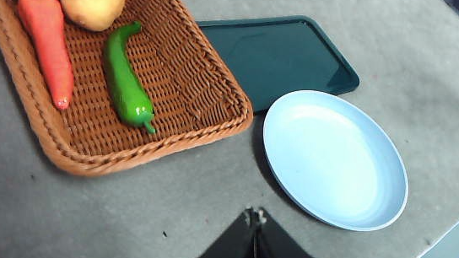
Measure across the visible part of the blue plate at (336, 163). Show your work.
Real size ≈ 19.6 cm
Edge pixels: (275, 102), (393, 220)
Size in the image = √((393 − 275)² + (220 − 102)²) = 167 px
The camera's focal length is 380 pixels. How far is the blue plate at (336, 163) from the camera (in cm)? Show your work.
Distance = focal length × real size ÷ size in the image = 380 × 19.6 ÷ 167 = 44.6 cm
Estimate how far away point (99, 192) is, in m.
0.349
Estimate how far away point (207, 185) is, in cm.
39.8
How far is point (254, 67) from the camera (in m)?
0.532
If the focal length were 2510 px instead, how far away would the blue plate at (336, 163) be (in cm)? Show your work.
Distance = focal length × real size ÷ size in the image = 2510 × 19.6 ÷ 167 = 294.6 cm
